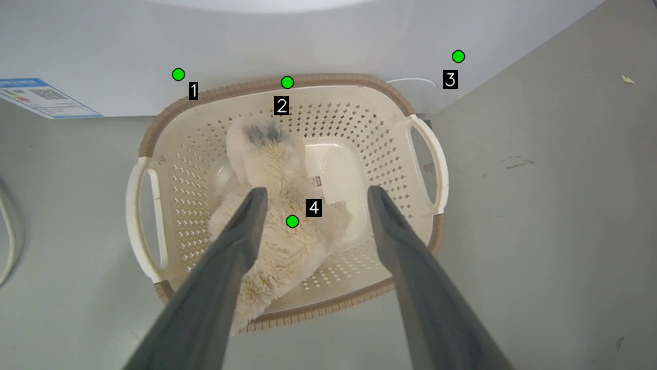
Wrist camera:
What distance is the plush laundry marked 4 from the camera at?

20.4 cm.

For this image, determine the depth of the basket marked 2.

27.6 cm.

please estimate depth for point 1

27.4 cm.

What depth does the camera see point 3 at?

26.4 cm.

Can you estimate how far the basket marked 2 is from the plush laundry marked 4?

15.8 cm.

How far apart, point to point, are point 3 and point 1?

30.5 cm.

